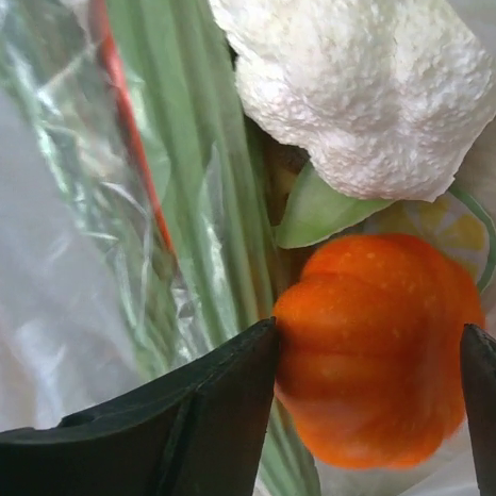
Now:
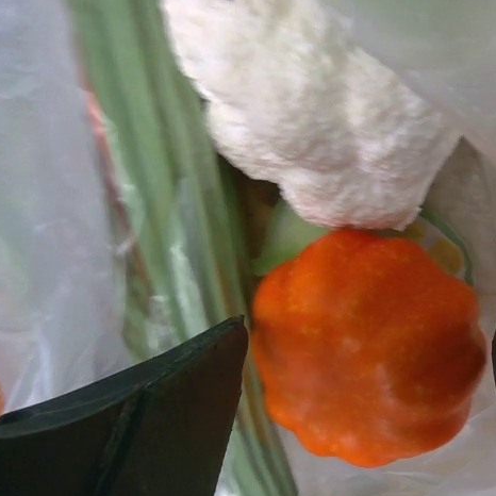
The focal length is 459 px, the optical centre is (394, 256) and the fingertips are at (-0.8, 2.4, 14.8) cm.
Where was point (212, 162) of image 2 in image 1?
[241, 123]
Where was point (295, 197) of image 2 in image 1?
[325, 162]
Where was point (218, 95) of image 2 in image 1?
[254, 47]
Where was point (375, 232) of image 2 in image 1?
[405, 203]
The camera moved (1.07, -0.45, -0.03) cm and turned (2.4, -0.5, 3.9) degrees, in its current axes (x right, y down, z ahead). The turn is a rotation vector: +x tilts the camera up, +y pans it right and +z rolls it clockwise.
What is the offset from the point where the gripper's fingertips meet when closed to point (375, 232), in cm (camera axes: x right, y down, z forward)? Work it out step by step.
Same point in image 1: (405, 203)
Lens distortion: small
Corrected for the turn = (405, 203) rotated by (-2.4, 0.5, -3.9) degrees = (406, 222)
Parallax in x = 406 - 375 = 31 px
Pixels from centre = 406 - 394 = 12 px
Depth = (focal length * move right - pixels from centre * move ahead) / parallax = (459 * 1.07 - 12 * (-0.03)) / 31 = (491.13 - (-0.36)) / 31 = 491.49 / 31 = 15.9 cm
Right of the camera = (x - centre x) * depth / focal length = (375 - 394) * 15.9 / 459 = -0.7 cm
Down from the camera = (y - centre y) * depth / focal length = (232 - 256) * 15.9 / 459 = -0.8 cm
From the fingertips = (right, down, depth) - fingertips = (-0.7, -0.8, 15.9) - (-0.8, 2.4, 14.8) = (0.1, -3.2, 1.1) cm
Between the fingers? no
